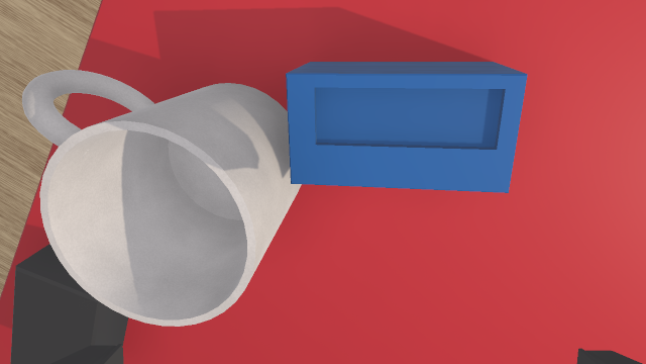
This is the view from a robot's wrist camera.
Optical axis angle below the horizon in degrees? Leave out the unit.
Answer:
67
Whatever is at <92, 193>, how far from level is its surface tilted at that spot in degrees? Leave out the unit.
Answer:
90
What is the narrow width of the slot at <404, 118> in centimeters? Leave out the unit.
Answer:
2.3
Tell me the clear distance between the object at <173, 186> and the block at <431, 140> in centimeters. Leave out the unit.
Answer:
0.4
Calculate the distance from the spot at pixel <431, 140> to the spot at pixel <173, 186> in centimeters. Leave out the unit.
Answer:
14.6
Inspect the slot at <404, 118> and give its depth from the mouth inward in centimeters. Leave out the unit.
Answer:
0.3
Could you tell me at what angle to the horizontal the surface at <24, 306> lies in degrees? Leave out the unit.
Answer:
0
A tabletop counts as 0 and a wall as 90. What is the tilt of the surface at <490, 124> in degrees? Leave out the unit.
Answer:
0
